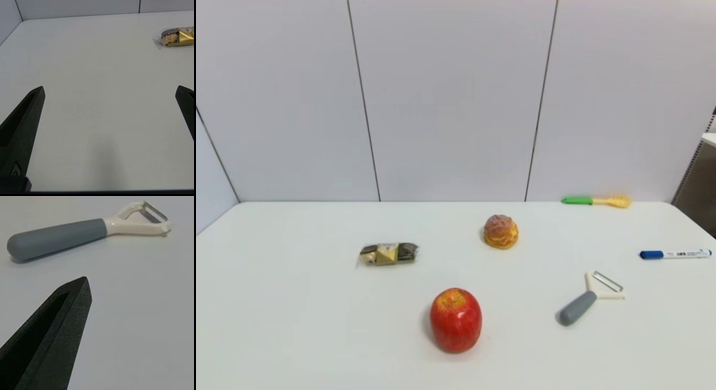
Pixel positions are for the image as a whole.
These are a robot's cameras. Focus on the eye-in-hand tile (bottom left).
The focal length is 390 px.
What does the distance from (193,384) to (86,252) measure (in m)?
0.175

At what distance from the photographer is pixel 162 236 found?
36.6cm

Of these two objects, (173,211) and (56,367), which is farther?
(173,211)

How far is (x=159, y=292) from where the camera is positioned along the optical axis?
11.95 inches

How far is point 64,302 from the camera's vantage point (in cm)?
12.1

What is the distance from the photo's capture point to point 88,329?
286mm

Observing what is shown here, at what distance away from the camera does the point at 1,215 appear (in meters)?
0.440

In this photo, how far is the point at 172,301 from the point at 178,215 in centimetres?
13.5

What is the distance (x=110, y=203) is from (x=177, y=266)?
140mm

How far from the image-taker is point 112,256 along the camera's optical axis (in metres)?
0.353

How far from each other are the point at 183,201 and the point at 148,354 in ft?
0.718

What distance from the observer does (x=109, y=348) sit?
0.268 m

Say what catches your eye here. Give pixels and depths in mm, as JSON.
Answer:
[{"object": "peeler", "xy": [84, 233], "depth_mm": 365}]

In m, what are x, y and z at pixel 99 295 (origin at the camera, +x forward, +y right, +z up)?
(0.314, 0.003, -0.002)

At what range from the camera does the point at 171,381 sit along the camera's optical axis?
23.6 centimetres

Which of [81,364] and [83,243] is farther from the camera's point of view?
[83,243]

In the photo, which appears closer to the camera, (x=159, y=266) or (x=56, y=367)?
(x=56, y=367)

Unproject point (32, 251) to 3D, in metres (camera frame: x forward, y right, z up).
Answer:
(0.355, -0.052, 0.035)
